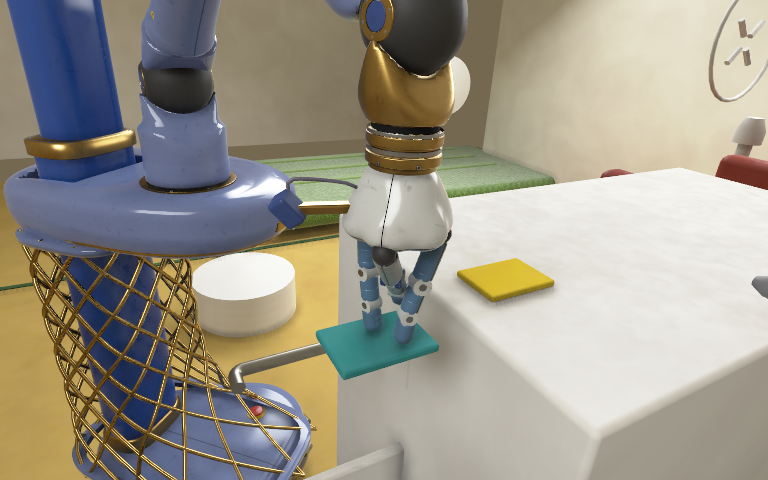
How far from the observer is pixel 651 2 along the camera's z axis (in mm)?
2849

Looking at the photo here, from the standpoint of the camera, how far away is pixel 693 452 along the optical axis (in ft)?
1.573

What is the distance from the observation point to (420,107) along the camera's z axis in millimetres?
311

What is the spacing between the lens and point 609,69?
316.3 centimetres

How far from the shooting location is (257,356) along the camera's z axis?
1794mm

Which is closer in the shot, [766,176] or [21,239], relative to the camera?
[21,239]

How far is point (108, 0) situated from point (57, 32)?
13.618 ft

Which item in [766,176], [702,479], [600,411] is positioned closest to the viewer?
[600,411]

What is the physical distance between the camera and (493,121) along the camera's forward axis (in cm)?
426.2

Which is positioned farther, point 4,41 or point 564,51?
point 4,41

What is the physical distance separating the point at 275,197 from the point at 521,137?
3.948 m

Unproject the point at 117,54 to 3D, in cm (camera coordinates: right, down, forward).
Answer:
(-242.6, -168.8, 416.1)

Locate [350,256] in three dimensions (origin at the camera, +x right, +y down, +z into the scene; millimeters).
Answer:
(-55, 27, 748)

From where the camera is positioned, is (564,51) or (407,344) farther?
(564,51)

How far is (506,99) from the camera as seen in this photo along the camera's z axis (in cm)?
407.3

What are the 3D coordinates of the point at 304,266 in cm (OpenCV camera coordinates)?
(-43.5, 14.5, 250.1)

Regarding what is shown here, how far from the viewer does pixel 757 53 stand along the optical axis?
7.915ft

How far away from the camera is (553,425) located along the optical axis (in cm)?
39.3

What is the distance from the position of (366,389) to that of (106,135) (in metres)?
0.657

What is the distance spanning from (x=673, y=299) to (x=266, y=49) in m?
4.909

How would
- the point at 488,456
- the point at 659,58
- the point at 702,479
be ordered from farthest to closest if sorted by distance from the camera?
1. the point at 659,58
2. the point at 702,479
3. the point at 488,456

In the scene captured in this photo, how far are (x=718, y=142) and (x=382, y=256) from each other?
3.056 meters

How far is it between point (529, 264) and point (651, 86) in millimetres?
2941
